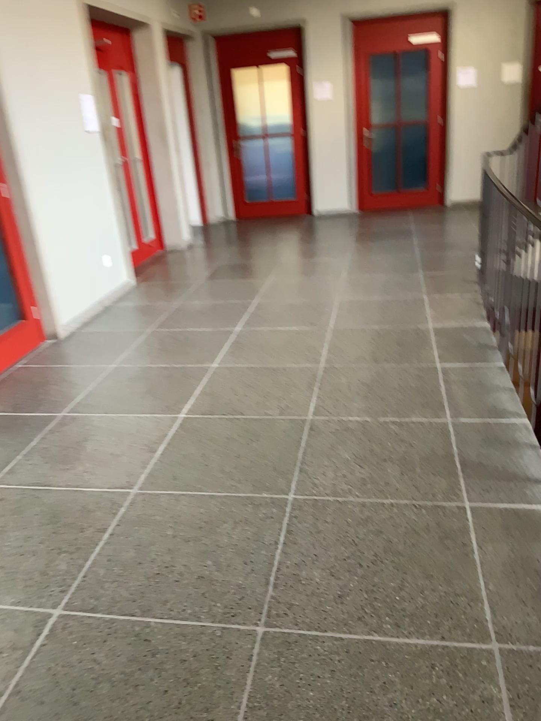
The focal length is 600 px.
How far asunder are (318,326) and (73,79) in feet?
9.21

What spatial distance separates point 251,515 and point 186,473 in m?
0.45

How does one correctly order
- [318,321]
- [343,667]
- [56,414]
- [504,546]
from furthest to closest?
[318,321]
[56,414]
[504,546]
[343,667]

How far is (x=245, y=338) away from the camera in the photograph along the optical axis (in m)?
4.22

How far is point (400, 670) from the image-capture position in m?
1.69

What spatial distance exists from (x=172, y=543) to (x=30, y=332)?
2.67 meters

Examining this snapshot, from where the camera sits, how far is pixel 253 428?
119 inches

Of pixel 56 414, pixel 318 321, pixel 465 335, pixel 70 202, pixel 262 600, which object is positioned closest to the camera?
pixel 262 600

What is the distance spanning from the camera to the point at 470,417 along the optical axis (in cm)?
295

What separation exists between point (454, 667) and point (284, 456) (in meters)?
1.24

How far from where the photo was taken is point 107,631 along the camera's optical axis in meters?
1.90

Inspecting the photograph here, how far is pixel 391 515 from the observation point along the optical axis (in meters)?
2.31

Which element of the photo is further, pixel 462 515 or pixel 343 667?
pixel 462 515

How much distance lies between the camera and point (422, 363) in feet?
11.8

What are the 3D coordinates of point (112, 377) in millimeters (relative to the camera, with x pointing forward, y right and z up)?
(3760, -991, -119)

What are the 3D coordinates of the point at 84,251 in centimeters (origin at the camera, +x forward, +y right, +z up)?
(498, -155, 89)

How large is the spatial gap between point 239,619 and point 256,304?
3253 millimetres

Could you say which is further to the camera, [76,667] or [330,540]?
[330,540]

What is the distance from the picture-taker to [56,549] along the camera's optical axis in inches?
90.0

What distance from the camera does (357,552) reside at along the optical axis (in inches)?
84.3

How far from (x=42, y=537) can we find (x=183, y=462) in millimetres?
689

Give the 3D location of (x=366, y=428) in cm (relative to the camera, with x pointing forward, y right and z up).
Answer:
(293, 46, -34)

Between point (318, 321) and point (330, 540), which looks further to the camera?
point (318, 321)
